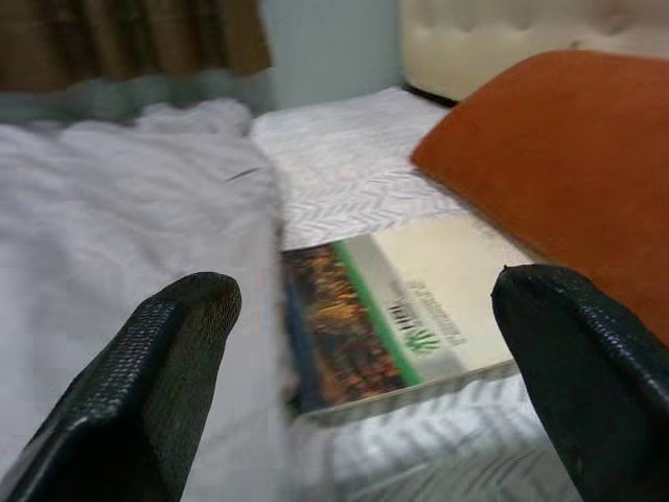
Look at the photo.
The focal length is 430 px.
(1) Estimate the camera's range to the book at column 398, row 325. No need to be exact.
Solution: I'd say 0.33 metres.
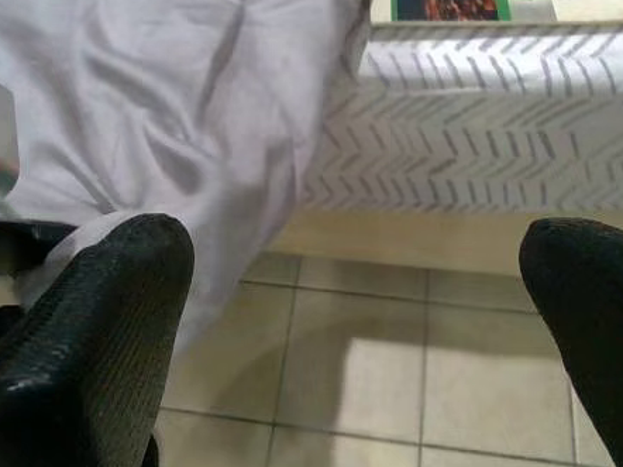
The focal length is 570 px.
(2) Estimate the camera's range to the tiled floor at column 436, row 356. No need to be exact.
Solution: I'd say 0.78 metres.
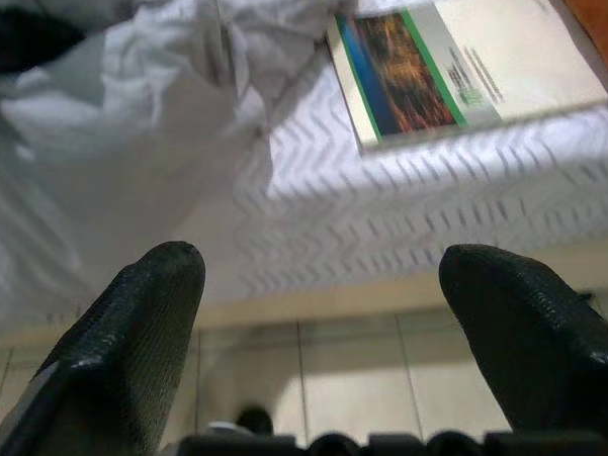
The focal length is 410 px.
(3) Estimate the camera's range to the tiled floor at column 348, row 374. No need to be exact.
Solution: I'd say 0.72 metres.
